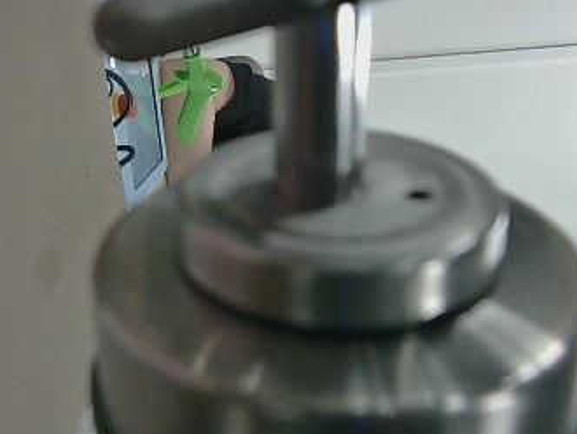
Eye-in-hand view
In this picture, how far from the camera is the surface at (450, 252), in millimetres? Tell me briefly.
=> Somewhere near 145 millimeters.
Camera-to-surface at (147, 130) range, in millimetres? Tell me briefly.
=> 1022 millimeters.
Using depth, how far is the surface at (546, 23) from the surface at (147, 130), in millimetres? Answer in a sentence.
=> I get 1782 millimeters.
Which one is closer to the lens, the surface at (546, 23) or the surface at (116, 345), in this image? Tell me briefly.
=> Should be the surface at (116, 345).
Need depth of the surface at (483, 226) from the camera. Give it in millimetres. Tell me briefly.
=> Estimated at 151 millimeters.
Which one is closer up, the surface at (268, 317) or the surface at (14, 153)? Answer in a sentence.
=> It looks like the surface at (268, 317) is nearer.
